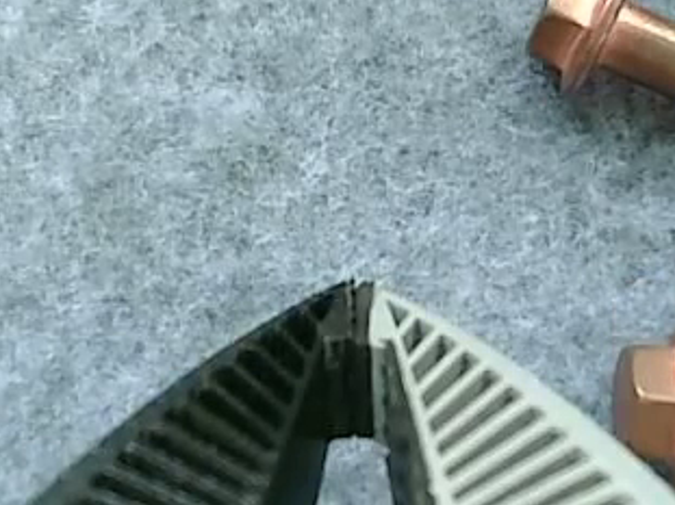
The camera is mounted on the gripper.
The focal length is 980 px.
Q: Give the depth of the spot at (x=602, y=313) relative to the camera.
A: 12.9 cm
Q: So how far away from us is the spot at (x=569, y=352) in this picture?
A: 13.0 cm
Q: Estimate the distance between the camera and the spot at (x=222, y=120).
A: 13.8 cm
Q: What distance separates the spot at (x=610, y=224) from the spot at (x=602, y=313)?
A: 1.2 cm
Q: Depth to the spot at (x=90, y=167), please.
A: 14.1 cm
Q: How far back from the lens is the spot at (x=610, y=224)?
A: 12.9 cm
